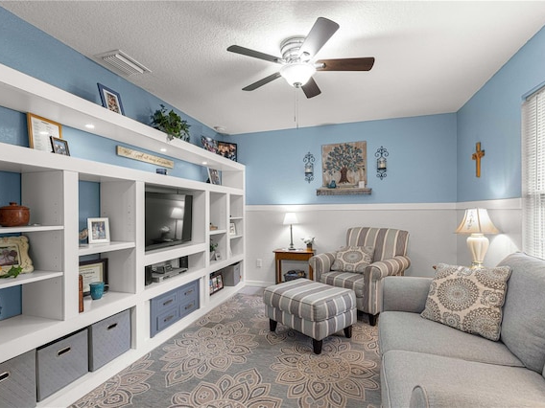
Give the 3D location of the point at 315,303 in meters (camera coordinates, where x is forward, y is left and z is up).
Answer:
(2.48, -0.35, -0.83)

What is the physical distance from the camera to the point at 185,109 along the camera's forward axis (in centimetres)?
375

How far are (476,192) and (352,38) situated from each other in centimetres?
228

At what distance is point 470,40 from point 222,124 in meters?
3.09

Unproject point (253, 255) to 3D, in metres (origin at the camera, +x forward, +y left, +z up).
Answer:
(4.82, 0.31, -0.84)

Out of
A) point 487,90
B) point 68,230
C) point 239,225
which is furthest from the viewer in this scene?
point 239,225

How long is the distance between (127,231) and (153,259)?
35cm

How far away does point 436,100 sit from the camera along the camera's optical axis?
3.56 meters

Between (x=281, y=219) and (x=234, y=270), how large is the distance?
1.07 m

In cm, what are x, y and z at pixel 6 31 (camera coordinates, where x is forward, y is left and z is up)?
(187, 173, 112)

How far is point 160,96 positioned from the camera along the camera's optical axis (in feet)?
10.8

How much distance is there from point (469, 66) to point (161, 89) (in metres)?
2.97

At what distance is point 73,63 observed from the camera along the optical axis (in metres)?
2.32

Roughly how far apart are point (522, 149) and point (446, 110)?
172cm

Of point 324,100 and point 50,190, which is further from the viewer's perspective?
point 324,100

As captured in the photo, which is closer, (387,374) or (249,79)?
(387,374)

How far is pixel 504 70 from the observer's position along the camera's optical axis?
2691mm

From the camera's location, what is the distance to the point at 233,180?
4770 mm

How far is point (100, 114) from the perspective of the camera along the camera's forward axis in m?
2.21

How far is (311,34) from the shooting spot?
1.78 meters

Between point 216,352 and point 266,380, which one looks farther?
point 216,352

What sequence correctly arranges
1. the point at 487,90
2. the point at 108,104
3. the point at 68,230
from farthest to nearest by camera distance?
the point at 487,90 → the point at 108,104 → the point at 68,230

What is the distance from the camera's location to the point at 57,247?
187 centimetres
